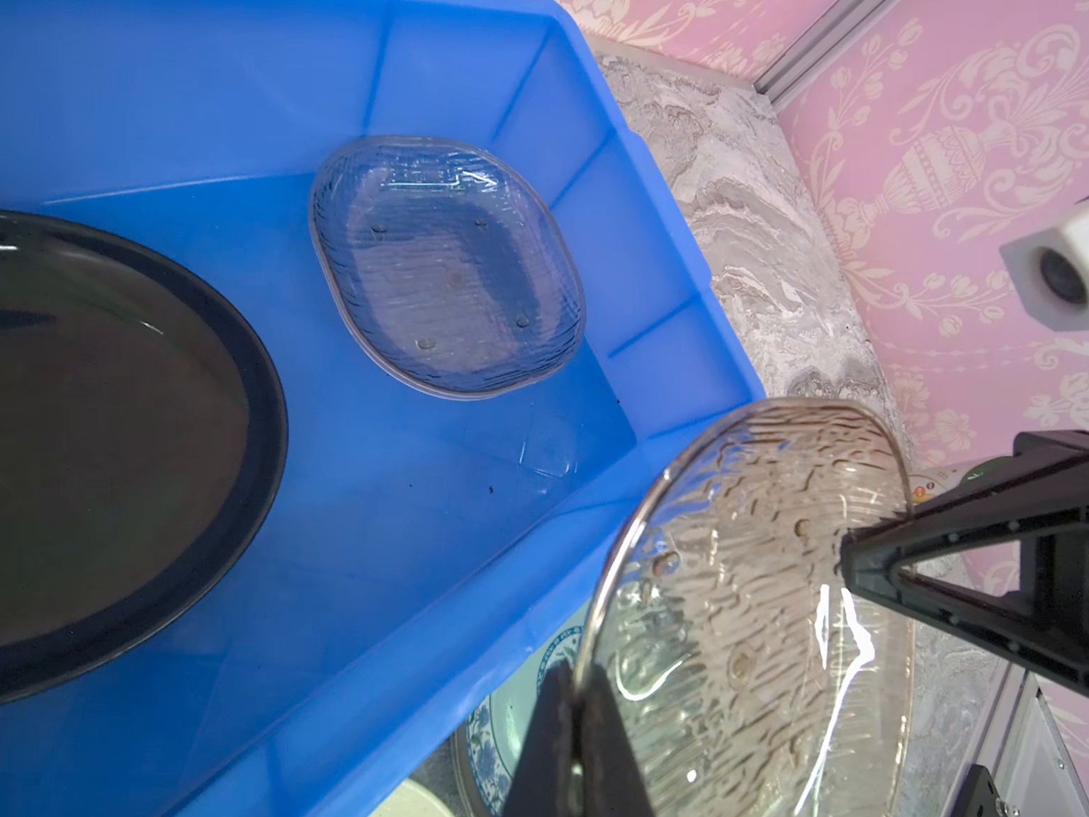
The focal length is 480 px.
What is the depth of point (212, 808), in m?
0.149
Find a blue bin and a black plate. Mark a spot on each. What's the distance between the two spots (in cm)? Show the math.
Blue bin: at (156, 122), depth ≈ 18.5 cm
Black plate: at (95, 409), depth ≈ 16.9 cm
Gap across the image ≈ 10.5 cm
Depth gap = 18.5 - 16.9 = 1.6 cm
Distance = sqrt(gap across the image^2 + depth gap^2) = sqrt(10.5^2 + 1.6^2) = 10.6 cm
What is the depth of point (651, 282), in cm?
27.8
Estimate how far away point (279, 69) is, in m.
0.194
